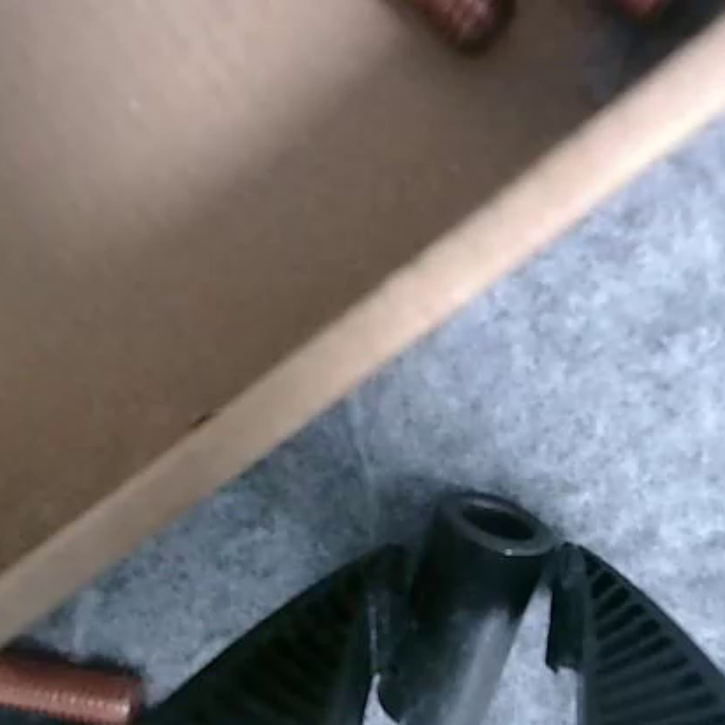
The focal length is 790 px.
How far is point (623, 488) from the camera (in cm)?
12.0
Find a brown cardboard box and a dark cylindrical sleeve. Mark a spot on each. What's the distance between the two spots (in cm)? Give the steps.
Brown cardboard box: pixel (143, 263), depth ≈ 11.7 cm
Dark cylindrical sleeve: pixel (467, 618), depth ≈ 10.9 cm
Offset in the image plane ≈ 6.9 cm
Depth offset = 11.7 − 10.9 = 0.8 cm
Total distance = √(offset in the image plane² + depth offset²) = √(6.9² + 0.8²) = 6.9 cm
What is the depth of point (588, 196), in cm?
6.2
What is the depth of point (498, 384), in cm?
11.8
